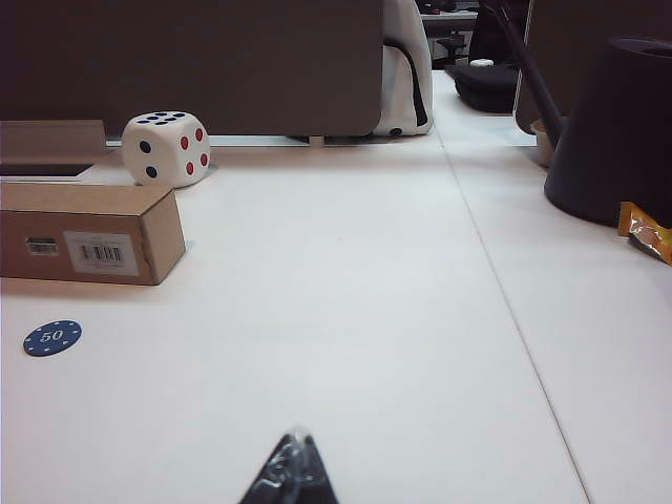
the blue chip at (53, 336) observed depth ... 35.8 centimeters.
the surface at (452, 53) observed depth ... 331.7 centimeters.
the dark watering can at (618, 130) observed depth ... 47.4 centimeters.
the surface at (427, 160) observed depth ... 69.7 centimeters.
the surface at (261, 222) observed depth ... 52.6 centimeters.
